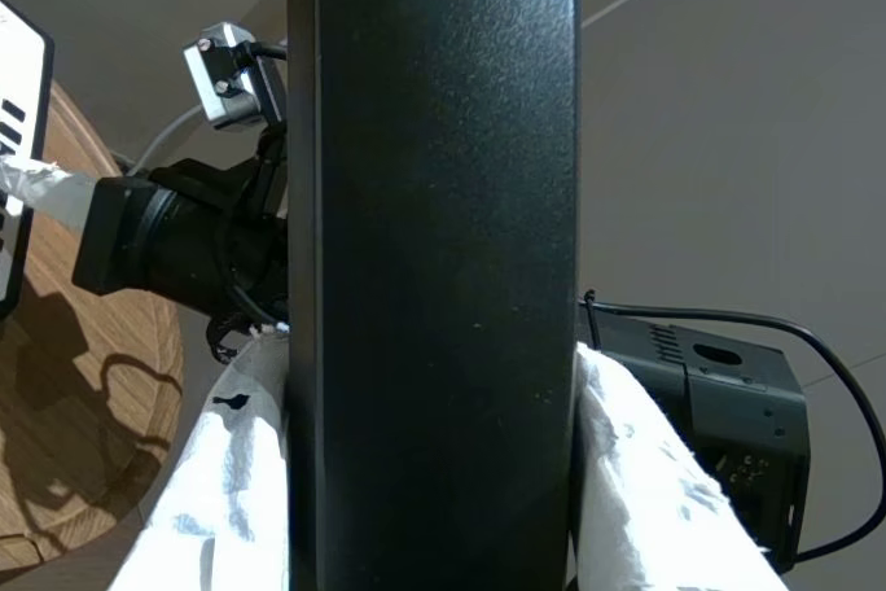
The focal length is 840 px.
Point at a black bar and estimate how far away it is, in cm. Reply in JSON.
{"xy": [433, 30], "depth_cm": 10.3}
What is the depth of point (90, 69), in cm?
83.9
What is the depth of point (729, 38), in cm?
100.1
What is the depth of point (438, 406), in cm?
10.9
